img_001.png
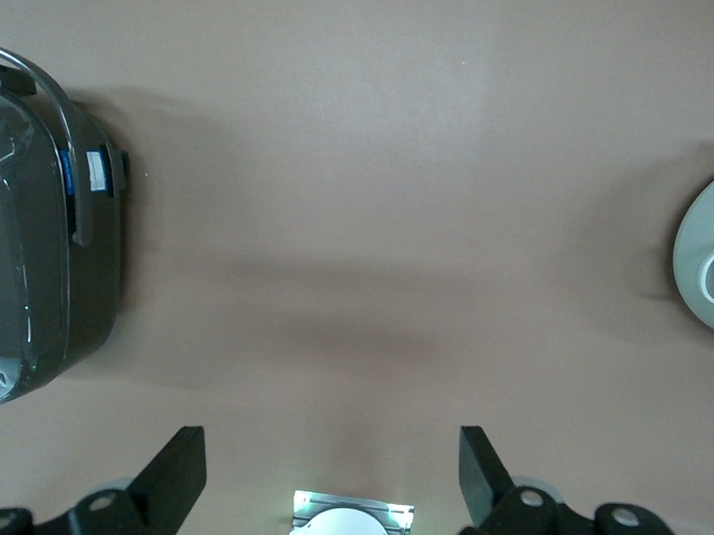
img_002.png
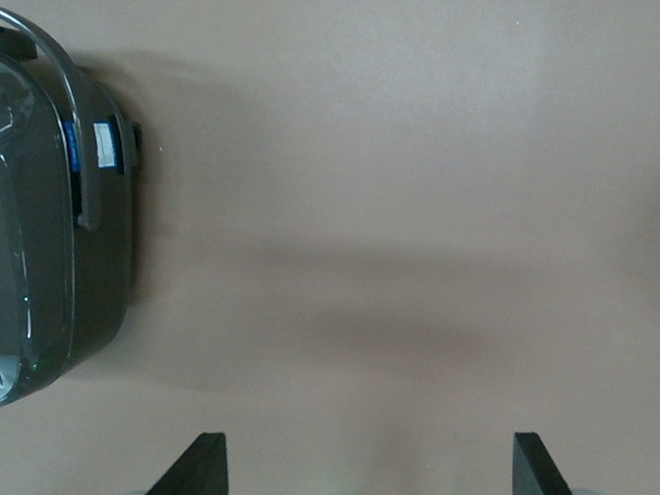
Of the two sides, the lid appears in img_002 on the left.
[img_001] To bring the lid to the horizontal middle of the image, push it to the right.
